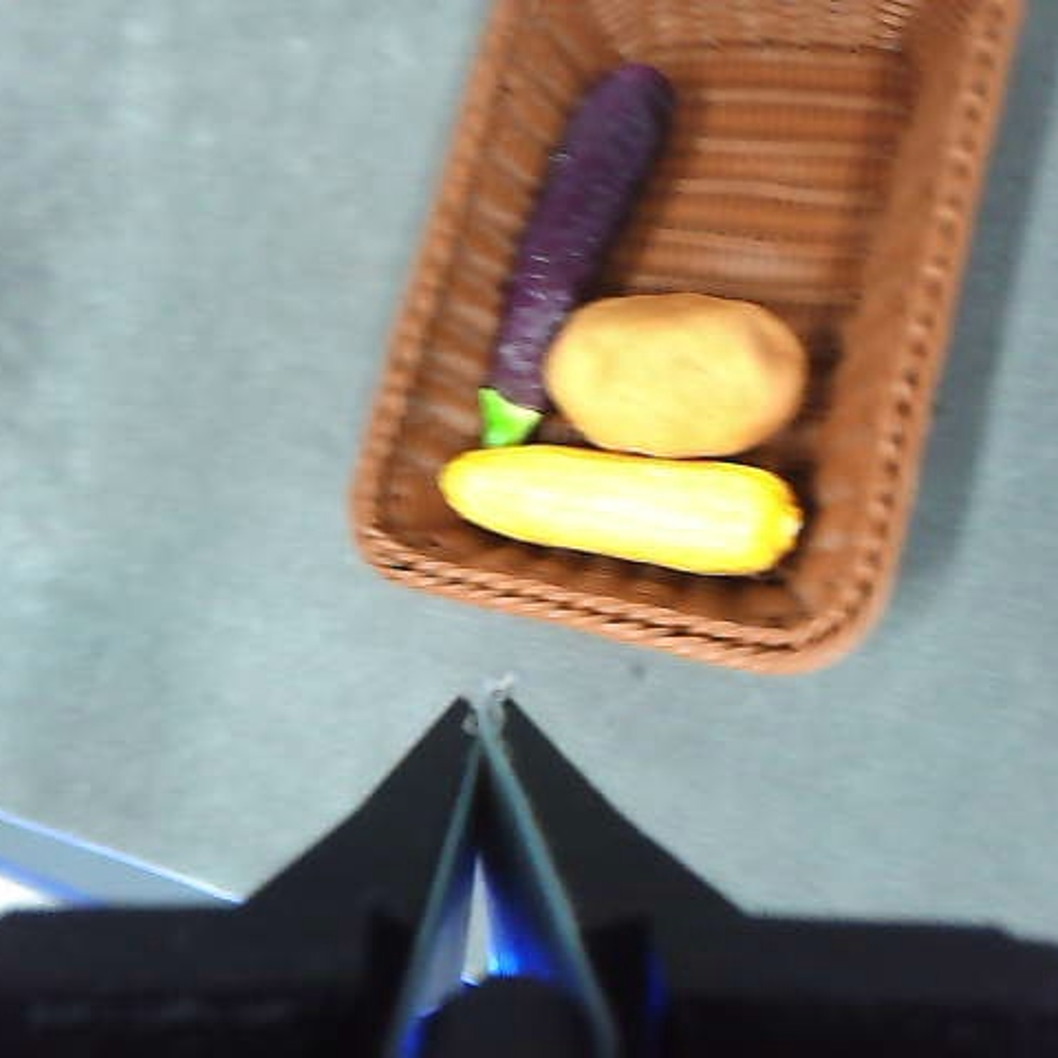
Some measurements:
What size is the potato along its longest edge in centimetres? A rough figure will do. Number only.
9
What size is the yellow vegetable along its longest edge in centimetres? A rough figure will do. Number only.
13
Planning a pinch grasp: is the yellow vegetable narrower than the 2 cm finger gap?
no
What's the grasp width for the potato in centimetres? A rough figure will do. Number only.
6
How far would I have to move to get from the basket at pixel (898, 422) to the eggplant at pixel (571, 199) in a straight line in centimetres? A rough figure will do. Number only.
15
what depth is the basket at
Measure in centimetres. A rough figure will do. Number only.
32
